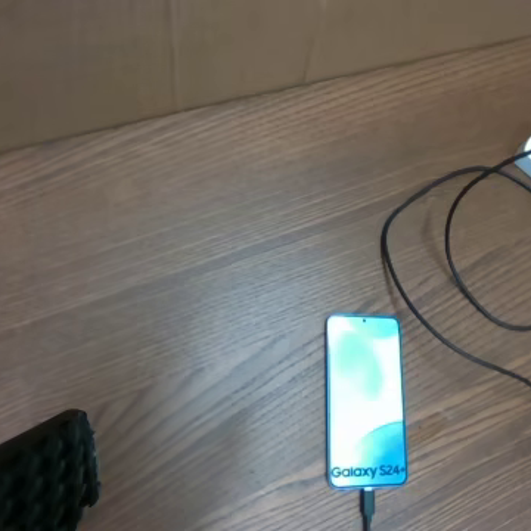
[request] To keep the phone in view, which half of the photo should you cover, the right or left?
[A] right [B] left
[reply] [B]
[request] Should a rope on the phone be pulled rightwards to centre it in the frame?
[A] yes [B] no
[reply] [B]
